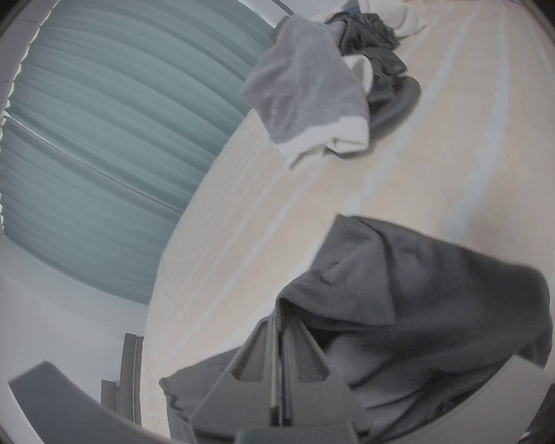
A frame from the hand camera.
Query: What distance separates the spot at pixel (302, 168) from the camera in mm? A rough figure will do.
Result: 222 mm.
Query: What distance separates the spot at pixel (347, 261) from the camera in mm? A rough figure will do.
Result: 110 mm.
Query: What distance separates the spot at pixel (391, 162) from the camera in mm? A rough figure will do.
Result: 127 mm.
Query: What distance separates the spot at pixel (341, 227) from the camera in mm? A rough figure will do.
Result: 130 mm.
Query: What distance separates the spot at pixel (339, 235) from the camera in mm? A rough figure will do.
Result: 130 mm.
Query: What distance separates the spot at pixel (164, 92) from the camera in mm? A rough figure will do.
Result: 893 mm.
